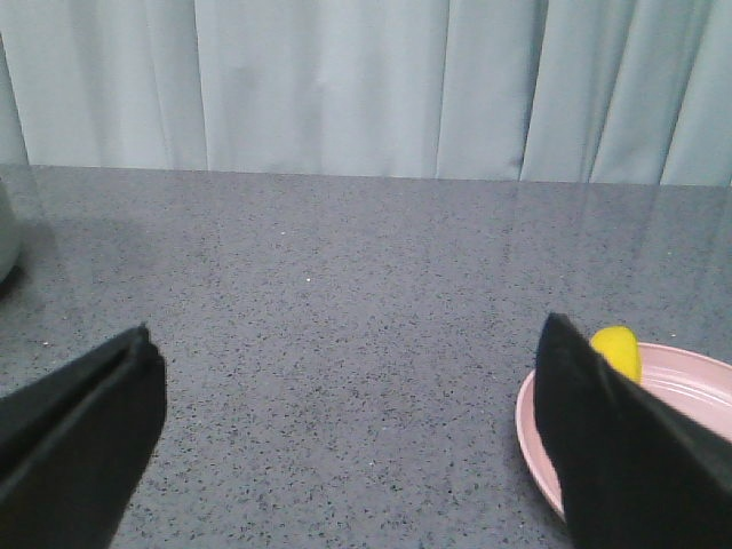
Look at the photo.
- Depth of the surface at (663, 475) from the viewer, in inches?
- It's 2.8 inches away.
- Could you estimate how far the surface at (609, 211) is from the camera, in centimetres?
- Depth: 69.2 centimetres.
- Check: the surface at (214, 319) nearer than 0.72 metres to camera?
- yes
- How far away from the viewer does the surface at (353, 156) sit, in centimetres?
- Looks like 77.5 centimetres.
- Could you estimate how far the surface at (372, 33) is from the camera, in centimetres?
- Looks like 69.9 centimetres.
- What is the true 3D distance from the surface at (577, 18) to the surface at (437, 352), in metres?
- 0.461 metres or so.
